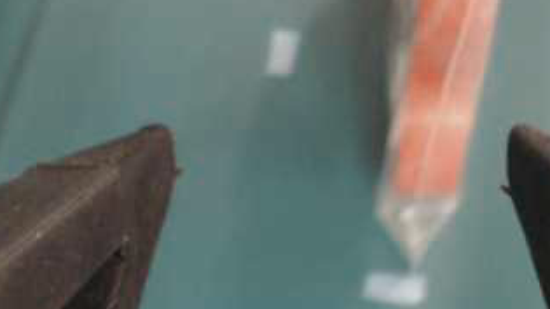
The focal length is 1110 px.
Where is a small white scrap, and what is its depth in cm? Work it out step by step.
Location: (390, 288)
Endpoints: (364, 289), (426, 289)
Size in the image = 426 − 364 = 62 px
Physical size ≈ 1.7 cm
Distance from the camera = focal length × physical size ÷ size in the image = 1110 × 1.7 ÷ 62 = 30.4 cm
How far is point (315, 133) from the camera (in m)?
0.33
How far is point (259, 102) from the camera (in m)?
0.33
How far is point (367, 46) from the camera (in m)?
0.35
